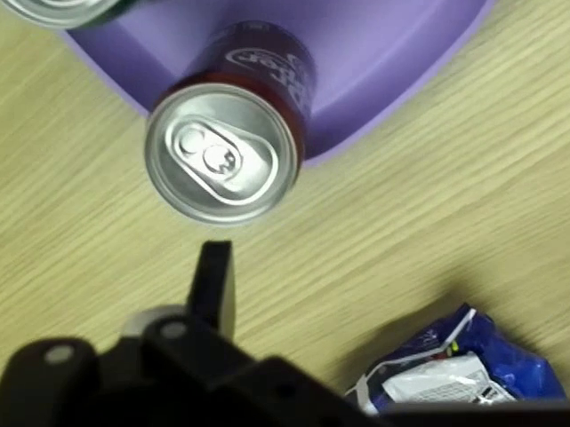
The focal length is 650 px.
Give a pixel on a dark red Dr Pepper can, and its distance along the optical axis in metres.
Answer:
[223,153], 0.221 metres

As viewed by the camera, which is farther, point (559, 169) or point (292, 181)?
point (559, 169)

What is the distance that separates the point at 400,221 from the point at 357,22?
108 millimetres

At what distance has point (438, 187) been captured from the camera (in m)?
0.337

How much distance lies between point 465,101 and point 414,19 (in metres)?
0.048

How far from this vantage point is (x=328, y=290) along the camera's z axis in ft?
1.210

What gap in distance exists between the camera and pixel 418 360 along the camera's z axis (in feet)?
1.126

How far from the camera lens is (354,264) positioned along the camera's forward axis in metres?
0.360

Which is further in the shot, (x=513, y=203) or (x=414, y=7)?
(x=513, y=203)

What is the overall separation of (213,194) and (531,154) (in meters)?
0.179

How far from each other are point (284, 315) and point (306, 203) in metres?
0.073

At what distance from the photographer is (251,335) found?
1.264 feet

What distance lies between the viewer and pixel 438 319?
355mm

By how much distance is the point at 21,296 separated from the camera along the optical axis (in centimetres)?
38.6

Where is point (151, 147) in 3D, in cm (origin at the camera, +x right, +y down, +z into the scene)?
(-4.6, -2.3, 22.3)

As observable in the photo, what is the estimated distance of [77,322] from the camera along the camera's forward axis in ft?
1.282

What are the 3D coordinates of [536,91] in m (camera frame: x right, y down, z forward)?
(0.122, -0.059, 0.312)

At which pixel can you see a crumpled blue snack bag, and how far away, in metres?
(468, 360), 0.331 metres

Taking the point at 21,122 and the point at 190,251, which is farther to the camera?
the point at 190,251
